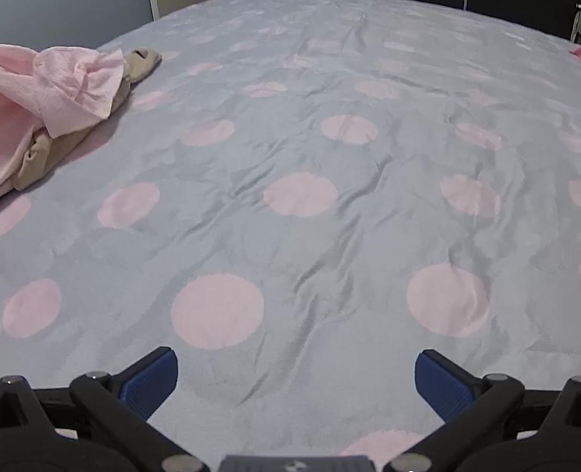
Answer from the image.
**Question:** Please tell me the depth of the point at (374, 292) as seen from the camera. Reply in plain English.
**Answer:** 0.301 m, roughly.

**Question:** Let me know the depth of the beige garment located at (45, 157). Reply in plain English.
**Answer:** Close to 0.434 m.

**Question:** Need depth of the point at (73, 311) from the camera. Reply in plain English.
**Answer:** 0.298 m.

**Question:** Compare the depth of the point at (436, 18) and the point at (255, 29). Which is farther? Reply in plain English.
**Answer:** The point at (436, 18) is deeper.

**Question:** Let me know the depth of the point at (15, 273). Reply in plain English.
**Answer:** It's roughly 0.333 m from the lens.

